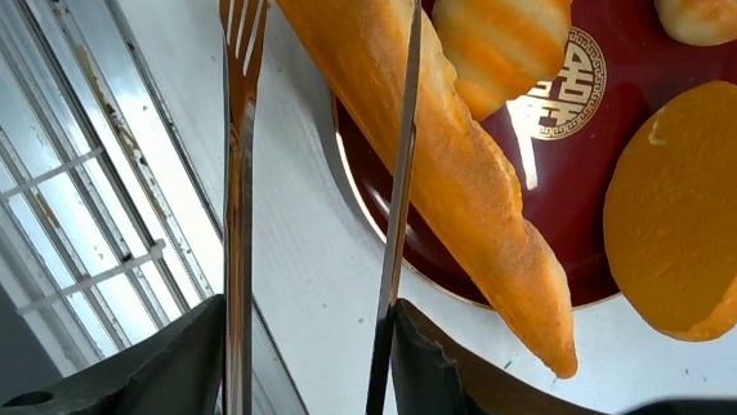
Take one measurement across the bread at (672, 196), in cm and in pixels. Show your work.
Real span ≈ 14.6 cm
Edge pixels: (672, 101), (672, 335)
Span in pixels = 335 − 101 = 234 px
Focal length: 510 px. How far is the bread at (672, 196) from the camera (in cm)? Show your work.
Depth = focal length × real span / span in pixels = 510 × 14.6 / 234 = 31.8 cm
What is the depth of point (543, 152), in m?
0.34
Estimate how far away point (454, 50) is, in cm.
27.3
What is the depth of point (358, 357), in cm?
36.5
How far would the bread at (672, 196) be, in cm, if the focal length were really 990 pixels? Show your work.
Depth = focal length × real span / span in pixels = 990 × 14.6 / 234 = 61.8 cm
